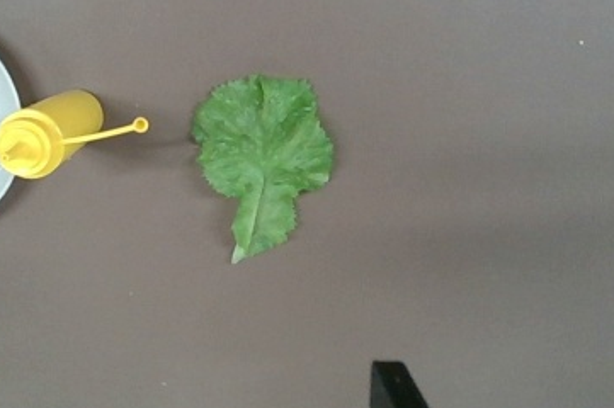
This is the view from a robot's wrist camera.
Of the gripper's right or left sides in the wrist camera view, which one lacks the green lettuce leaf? left
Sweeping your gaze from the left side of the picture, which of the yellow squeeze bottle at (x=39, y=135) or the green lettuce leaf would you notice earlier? the yellow squeeze bottle
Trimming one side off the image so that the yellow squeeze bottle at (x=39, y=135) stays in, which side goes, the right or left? right
